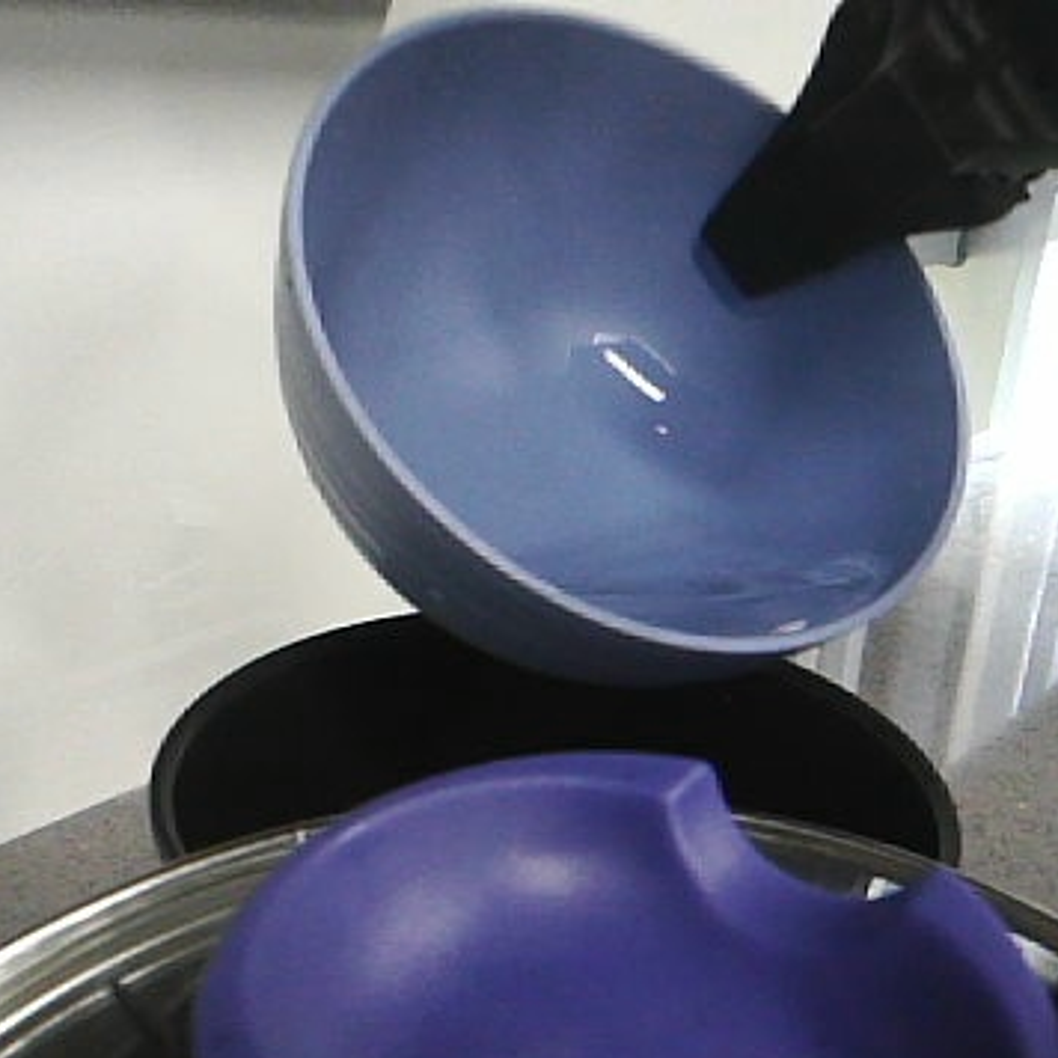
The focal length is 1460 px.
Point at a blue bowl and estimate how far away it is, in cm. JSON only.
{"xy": [631, 474], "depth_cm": 33.8}
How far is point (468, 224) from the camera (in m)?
0.325
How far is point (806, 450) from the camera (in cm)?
33.6
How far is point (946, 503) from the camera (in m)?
0.301
